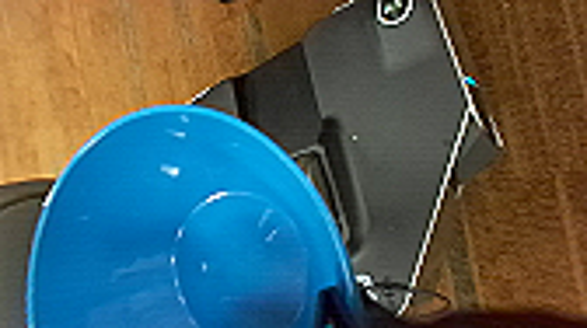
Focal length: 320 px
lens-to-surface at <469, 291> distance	732 mm
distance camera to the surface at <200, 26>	1077 mm
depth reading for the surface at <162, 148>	158 mm
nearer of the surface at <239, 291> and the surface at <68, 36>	the surface at <239, 291>
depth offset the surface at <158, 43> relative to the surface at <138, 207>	1026 mm
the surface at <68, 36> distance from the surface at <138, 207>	1830 mm
